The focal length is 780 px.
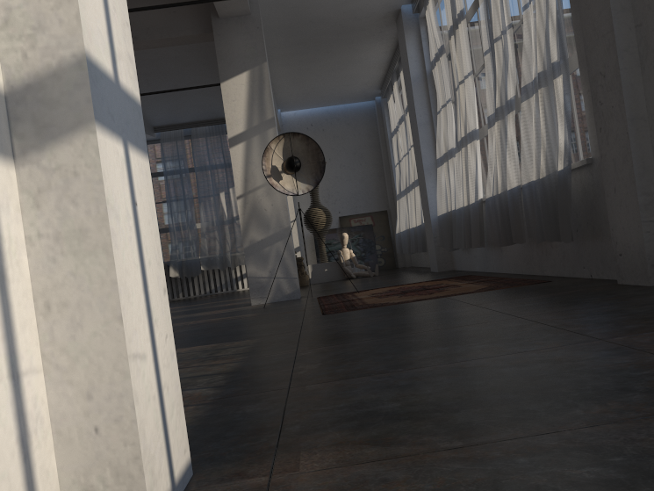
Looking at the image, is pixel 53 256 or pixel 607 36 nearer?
pixel 53 256

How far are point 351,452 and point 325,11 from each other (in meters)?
10.4

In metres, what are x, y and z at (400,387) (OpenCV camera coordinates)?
(0.22, 0.43, 2.33)

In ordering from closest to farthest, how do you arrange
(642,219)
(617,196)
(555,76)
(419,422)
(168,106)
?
(419,422), (642,219), (617,196), (555,76), (168,106)

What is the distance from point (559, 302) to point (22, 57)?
349cm

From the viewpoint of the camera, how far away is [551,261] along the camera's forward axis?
6.62 m

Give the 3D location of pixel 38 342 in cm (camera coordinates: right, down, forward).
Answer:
(-46, 15, 127)

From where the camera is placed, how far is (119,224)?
1.35m

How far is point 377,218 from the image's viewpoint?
18.3 metres

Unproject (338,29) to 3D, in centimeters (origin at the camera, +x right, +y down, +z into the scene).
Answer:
(18, -339, 1223)

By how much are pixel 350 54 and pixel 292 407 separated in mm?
12153

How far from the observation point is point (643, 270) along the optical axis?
446 centimetres

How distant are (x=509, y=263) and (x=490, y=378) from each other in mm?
5997

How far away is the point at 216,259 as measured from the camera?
17296mm

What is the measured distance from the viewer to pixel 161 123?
17.7m

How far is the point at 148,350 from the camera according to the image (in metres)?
1.43

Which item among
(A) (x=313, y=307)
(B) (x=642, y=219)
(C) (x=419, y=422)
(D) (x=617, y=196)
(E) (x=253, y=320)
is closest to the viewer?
(C) (x=419, y=422)

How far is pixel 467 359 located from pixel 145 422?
5.17 ft

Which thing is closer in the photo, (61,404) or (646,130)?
(61,404)

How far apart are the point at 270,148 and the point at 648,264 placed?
17.3ft

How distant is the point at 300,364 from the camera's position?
3209mm

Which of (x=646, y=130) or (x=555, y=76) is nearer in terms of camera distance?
(x=646, y=130)

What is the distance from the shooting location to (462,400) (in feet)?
6.61
